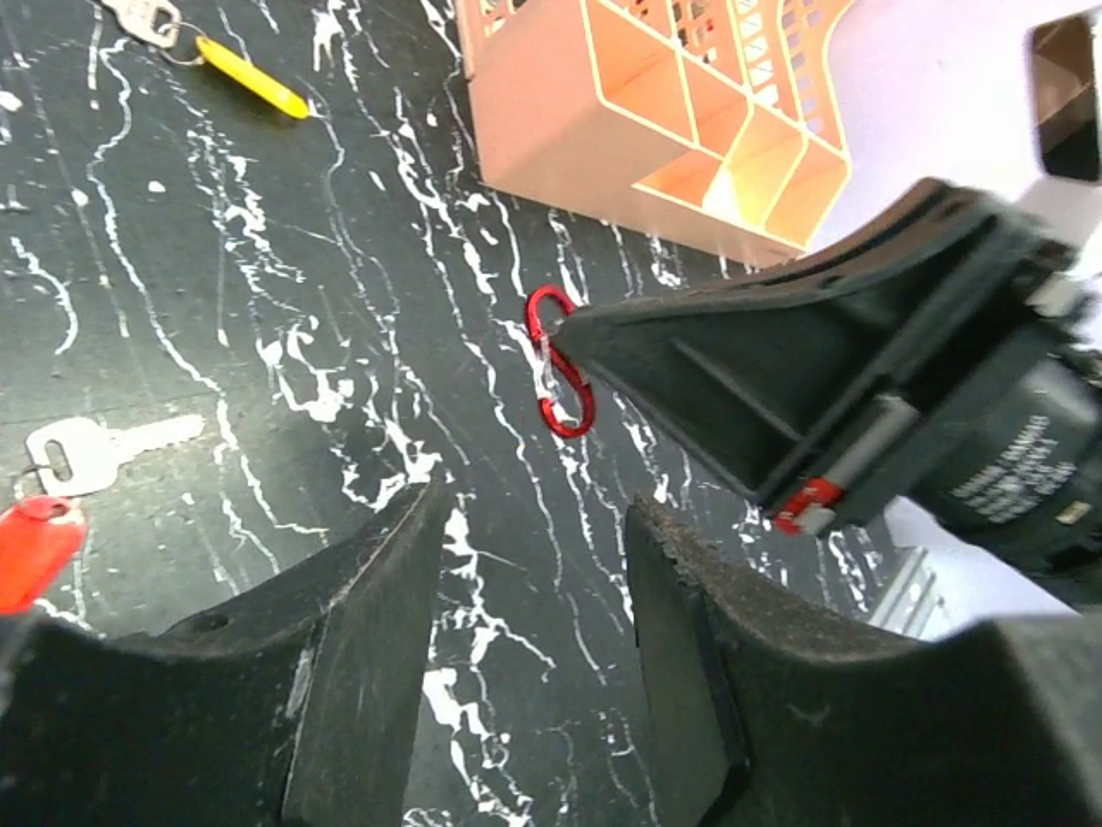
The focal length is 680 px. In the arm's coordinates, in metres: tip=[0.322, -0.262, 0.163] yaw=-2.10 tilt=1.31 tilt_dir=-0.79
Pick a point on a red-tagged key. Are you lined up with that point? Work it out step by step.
Red-tagged key: at (43, 529)
Going straight down, the gripper lands at: (257, 561)
Gap right in the picture ~ -0.068 m
Gap up in the picture ~ 0.003 m
Picture right, in the arm's axes = (cos(yaw), sin(yaw)) = (cos(-2.10), sin(-2.10)) = (-0.505, -0.863)
Picture up, in the arm's axes = (-sin(yaw), cos(yaw)) = (0.863, -0.505)
Move = gap right * picture right + gap up * picture up = -0.068 * (-0.505, -0.863) + 0.003 * (0.863, -0.505) = (0.037, 0.057) m
Goal = tip + move = (0.322, -0.262) + (0.037, 0.057) = (0.359, -0.205) m
Length of the move = sqrt(0.037**2 + 0.057**2) = 0.068 m
Lined up (within 0.02 m)? 0.068 >= 0.02, so no
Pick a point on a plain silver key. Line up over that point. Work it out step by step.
Plain silver key: at (147, 30)
Going straight down, the gripper lands at: (257, 561)
Gap right in the picture ~ -0.075 m
Gap up in the picture ~ 0.197 m
Picture right, in the arm's axes = (cos(yaw), sin(yaw)) = (cos(-2.10), sin(-2.10)) = (-0.505, -0.863)
Picture up, in the arm's axes = (-sin(yaw), cos(yaw)) = (0.863, -0.505)
Move = gap right * picture right + gap up * picture up = -0.075 * (-0.505, -0.863) + 0.197 * (0.863, -0.505) = (0.208, -0.035) m
Goal = tip + move = (0.322, -0.262) + (0.208, -0.035) = (0.530, -0.297) m
Length of the move = sqrt(0.208**2 + (-0.035)**2) = 0.211 m
Lined up before moving (within 0.02 m)? 0.211 >= 0.02, so no
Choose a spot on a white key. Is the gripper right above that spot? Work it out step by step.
White key: at (93, 448)
Going straight down, the gripper lands at: (257, 561)
Gap right in the picture ~ -0.060 m
Gap up in the picture ~ 0.031 m
Picture right, in the arm's axes = (cos(yaw), sin(yaw)) = (cos(-2.10), sin(-2.10)) = (-0.505, -0.863)
Picture up, in the arm's axes = (-sin(yaw), cos(yaw)) = (0.863, -0.505)
Move = gap right * picture right + gap up * picture up = -0.060 * (-0.505, -0.863) + 0.031 * (0.863, -0.505) = (0.057, 0.036) m
Goal = tip + move = (0.322, -0.262) + (0.057, 0.036) = (0.379, -0.226) m
Length of the move = sqrt(0.057**2 + 0.036**2) = 0.067 m
Lined up (within 0.02 m)? 0.067 >= 0.02, so no
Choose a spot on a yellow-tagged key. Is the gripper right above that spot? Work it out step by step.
Yellow-tagged key: at (216, 52)
Going straight down, the gripper lands at: (257, 561)
Gap right in the picture ~ -0.052 m
Gap up in the picture ~ 0.196 m
Picture right, in the arm's axes = (cos(yaw), sin(yaw)) = (cos(-2.10), sin(-2.10)) = (-0.505, -0.863)
Picture up, in the arm's axes = (-sin(yaw), cos(yaw)) = (0.863, -0.505)
Move = gap right * picture right + gap up * picture up = -0.052 * (-0.505, -0.863) + 0.196 * (0.863, -0.505) = (0.195, -0.054) m
Goal = tip + move = (0.322, -0.262) + (0.195, -0.054) = (0.517, -0.316) m
Length of the move = sqrt(0.195**2 + (-0.054)**2) = 0.202 m
Lined up (within 0.02 m)? 0.202 >= 0.02, so no
